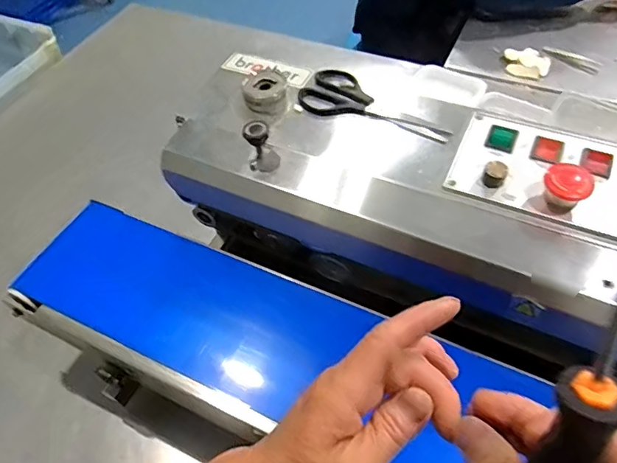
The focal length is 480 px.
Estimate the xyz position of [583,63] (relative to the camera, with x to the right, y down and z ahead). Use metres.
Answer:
(0.516, -0.316, 0.906)

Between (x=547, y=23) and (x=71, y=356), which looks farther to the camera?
(x=547, y=23)

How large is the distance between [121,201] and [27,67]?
42.1 cm

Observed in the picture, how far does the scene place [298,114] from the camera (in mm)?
513

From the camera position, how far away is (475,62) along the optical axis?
951mm

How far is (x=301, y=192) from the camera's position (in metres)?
0.463

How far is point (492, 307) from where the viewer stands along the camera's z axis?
0.414 m

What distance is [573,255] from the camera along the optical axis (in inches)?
15.45

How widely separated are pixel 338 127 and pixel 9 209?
0.658 metres

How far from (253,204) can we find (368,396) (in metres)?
0.282

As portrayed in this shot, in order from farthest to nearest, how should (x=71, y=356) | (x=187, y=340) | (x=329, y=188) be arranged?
1. (x=71, y=356)
2. (x=187, y=340)
3. (x=329, y=188)

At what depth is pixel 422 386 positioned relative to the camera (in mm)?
249

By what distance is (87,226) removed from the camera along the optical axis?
574 millimetres

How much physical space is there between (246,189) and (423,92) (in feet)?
1.684

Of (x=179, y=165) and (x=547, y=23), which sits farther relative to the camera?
(x=547, y=23)

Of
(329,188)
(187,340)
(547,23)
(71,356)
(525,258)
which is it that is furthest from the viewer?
(547,23)

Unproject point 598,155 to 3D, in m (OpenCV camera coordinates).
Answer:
(0.265, -0.070, 0.441)

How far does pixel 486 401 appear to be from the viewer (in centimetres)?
24.7

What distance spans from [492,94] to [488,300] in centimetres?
54.8

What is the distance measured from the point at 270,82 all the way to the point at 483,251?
0.925ft

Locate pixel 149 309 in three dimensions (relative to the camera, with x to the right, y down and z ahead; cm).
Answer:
(-18.8, 9.2, 57.0)

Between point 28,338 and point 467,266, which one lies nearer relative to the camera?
point 467,266

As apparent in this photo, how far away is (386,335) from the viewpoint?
241 mm
